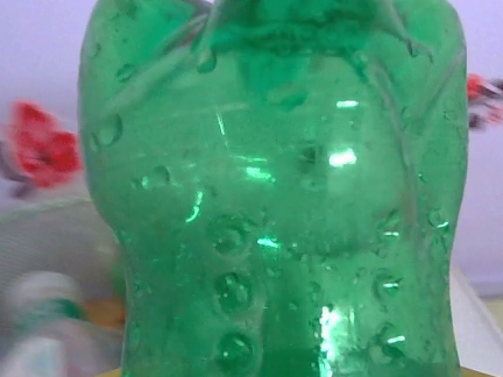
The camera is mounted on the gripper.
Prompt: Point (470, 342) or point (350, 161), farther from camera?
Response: Point (470, 342)

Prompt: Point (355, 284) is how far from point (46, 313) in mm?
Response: Around 265 mm

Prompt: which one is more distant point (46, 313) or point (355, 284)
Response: Point (46, 313)

